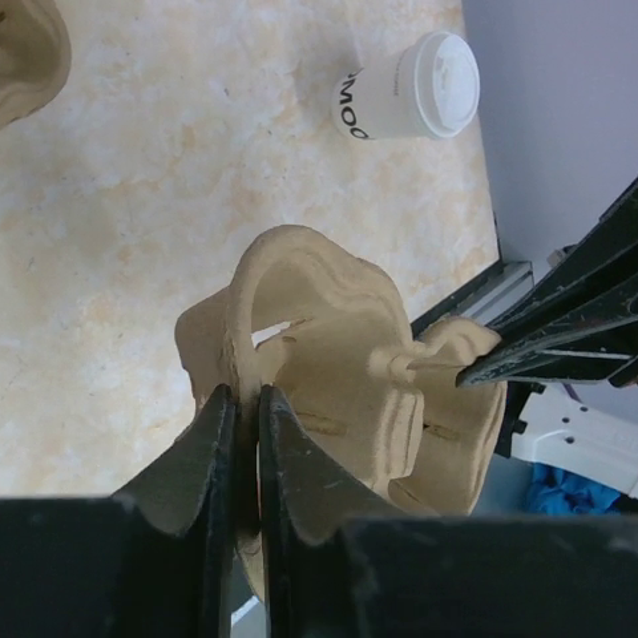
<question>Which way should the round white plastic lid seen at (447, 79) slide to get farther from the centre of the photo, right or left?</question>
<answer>right</answer>
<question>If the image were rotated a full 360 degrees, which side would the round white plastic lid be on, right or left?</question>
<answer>right</answer>
